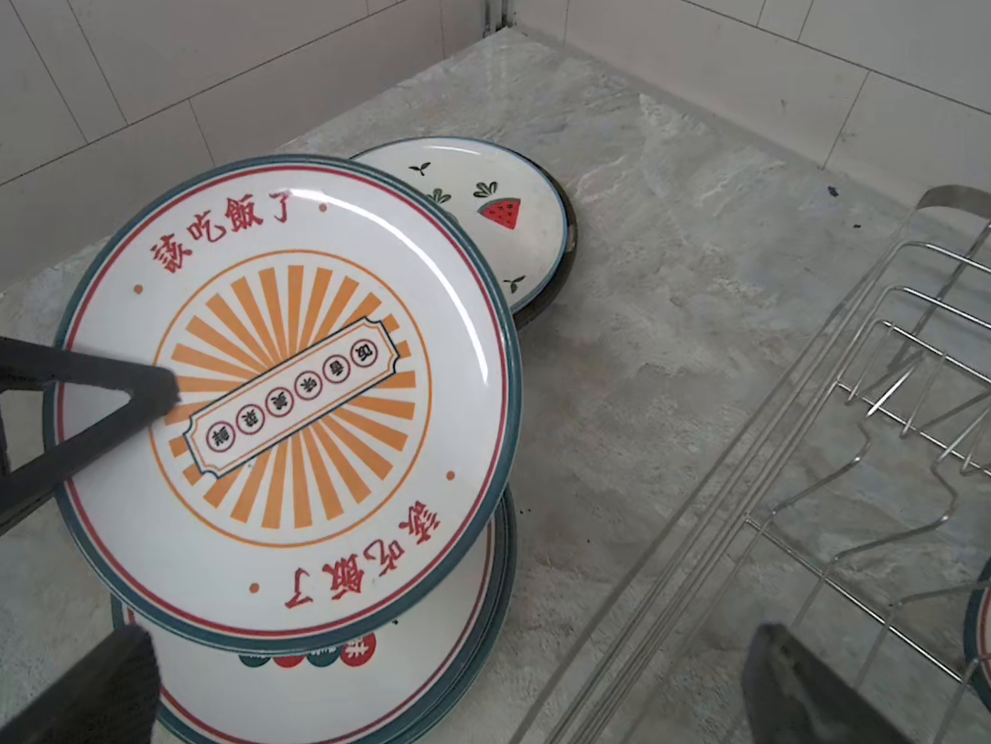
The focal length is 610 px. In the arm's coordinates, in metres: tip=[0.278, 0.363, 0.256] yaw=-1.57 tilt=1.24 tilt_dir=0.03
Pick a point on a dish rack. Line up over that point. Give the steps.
Dish rack: pixel (969, 384)
Where the gripper would land: below the picture
Offset right in the picture ≈ 0.325 m
Offset up in the picture ≈ 0.205 m
Picture right, in the arm's axes = (cos(yaw), sin(yaw)) = (cos(-1.57), sin(-1.57)) = (0.001, -1.000)
Picture up, in the arm's axes = (-sin(yaw), cos(yaw)) = (1.000, 0.001)
Move = offset right × picture right + offset up × picture up = 0.325 × (0.001, -1.000) + 0.205 × (1.000, 0.001) = (0.205, -0.325) m
New position = tip + move = (0.278, 0.363) + (0.205, -0.325) = (0.483, 0.038) m
Distance to move = √(0.205² + (-0.325)²) = 0.384 m
Already lined up (within 0.02 m)? 0.384 ≥ 0.02, so no
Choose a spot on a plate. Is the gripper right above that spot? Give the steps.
Plate: pixel (278, 517)
Where the gripper would land: below the picture
Offset right in the picture ≈ -0.066 m
Offset up in the picture ≈ 0.083 m
Picture right, in the arm's axes = (cos(yaw), sin(yaw)) = (cos(-1.57), sin(-1.57)) = (0.001, -1.000)
Picture up, in the arm's axes = (-sin(yaw), cos(yaw)) = (1.000, 0.001)
Move = offset right × picture right + offset up × picture up = -0.066 × (0.001, -1.000) + 0.083 × (1.000, 0.001) = (0.083, 0.066) m
New position = tip + move = (0.278, 0.363) + (0.083, 0.066) = (0.361, 0.429) m
Distance to move = √(0.083² + 0.066²) = 0.106 m
Lined up (within 0.02 m)? 0.106 ≥ 0.02, so no
